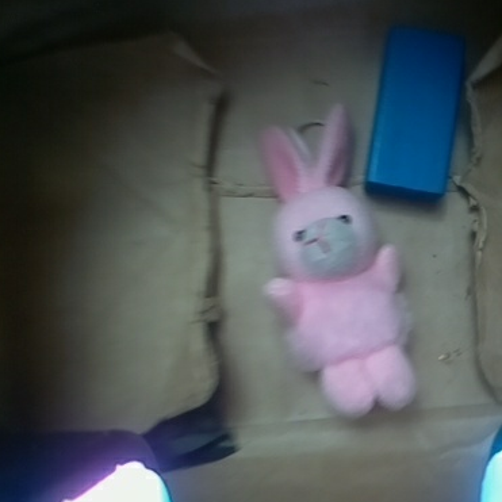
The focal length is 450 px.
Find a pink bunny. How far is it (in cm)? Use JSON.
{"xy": [337, 298], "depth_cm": 14.4}
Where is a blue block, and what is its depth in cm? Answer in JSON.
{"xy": [425, 61], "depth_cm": 16.6}
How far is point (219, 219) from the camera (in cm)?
17.6
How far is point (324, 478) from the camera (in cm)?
17.0
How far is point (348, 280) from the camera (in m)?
0.145
